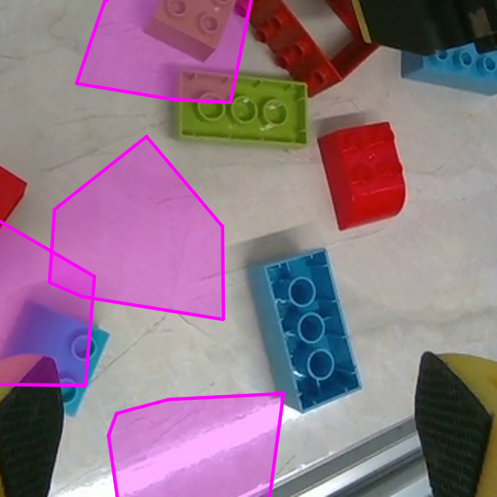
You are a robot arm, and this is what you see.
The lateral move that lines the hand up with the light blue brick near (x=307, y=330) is 0.03 meters right.
